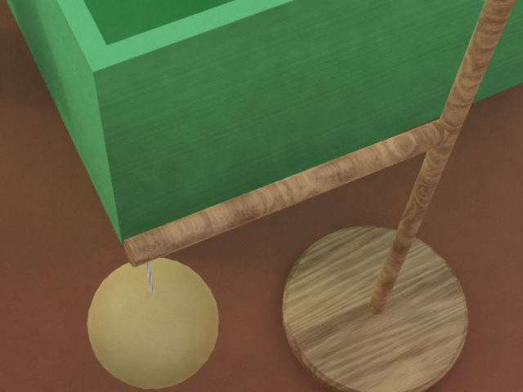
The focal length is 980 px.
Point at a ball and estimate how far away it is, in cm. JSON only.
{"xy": [153, 324], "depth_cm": 47.0}
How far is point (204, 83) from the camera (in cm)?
59.6
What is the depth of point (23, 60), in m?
0.803
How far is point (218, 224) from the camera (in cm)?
43.6
